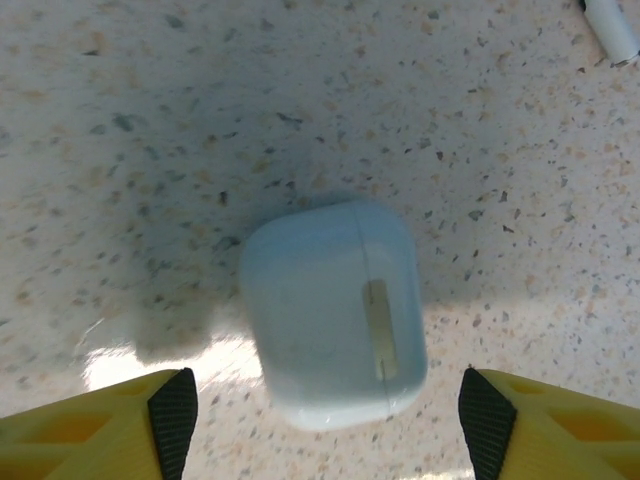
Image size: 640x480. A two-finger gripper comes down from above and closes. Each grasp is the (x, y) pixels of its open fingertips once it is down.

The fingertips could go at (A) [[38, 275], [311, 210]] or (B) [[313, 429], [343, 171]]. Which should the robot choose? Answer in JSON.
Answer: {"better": "B", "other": "finger_hits_object"}

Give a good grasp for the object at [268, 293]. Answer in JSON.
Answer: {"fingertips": [[183, 345], [467, 322]]}

